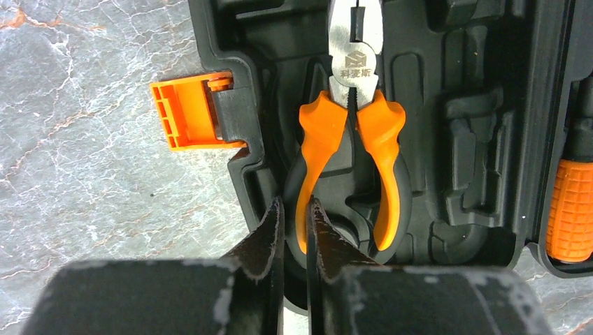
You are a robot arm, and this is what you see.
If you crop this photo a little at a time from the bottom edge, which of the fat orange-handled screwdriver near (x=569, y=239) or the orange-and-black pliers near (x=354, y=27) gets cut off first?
The fat orange-handled screwdriver
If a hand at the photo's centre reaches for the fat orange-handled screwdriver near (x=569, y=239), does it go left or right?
Right
